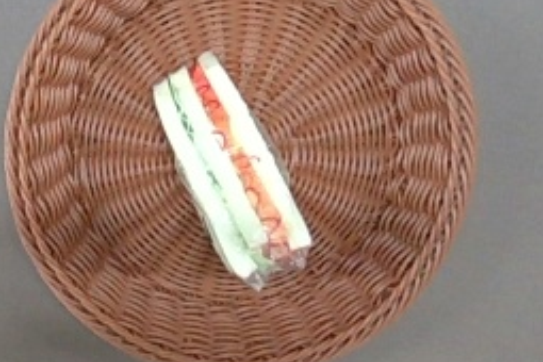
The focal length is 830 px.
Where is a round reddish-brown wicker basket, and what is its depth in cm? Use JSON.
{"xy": [96, 254], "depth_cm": 56.7}
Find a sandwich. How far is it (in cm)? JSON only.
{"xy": [231, 169], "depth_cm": 47.9}
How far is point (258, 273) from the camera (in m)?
0.454
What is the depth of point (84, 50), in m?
0.523
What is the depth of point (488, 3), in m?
0.539
